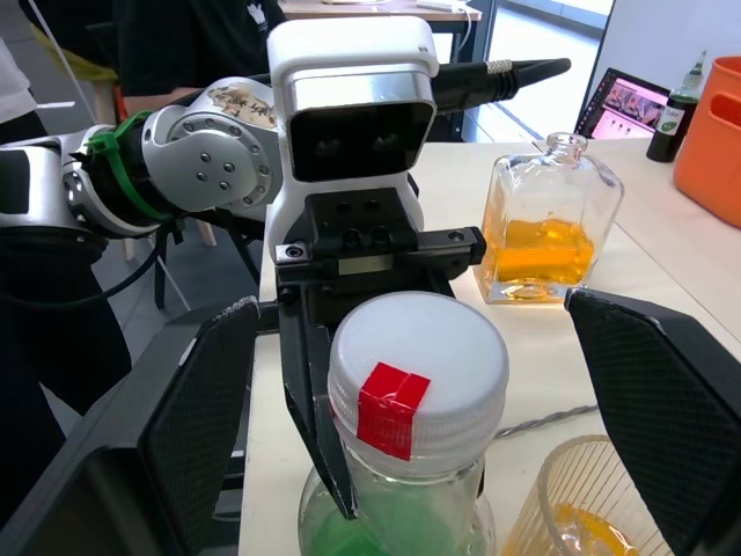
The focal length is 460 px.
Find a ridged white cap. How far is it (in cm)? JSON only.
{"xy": [417, 377], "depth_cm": 8.1}
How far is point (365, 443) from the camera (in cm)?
8.4
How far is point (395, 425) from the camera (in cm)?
7.8
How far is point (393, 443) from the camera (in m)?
0.08
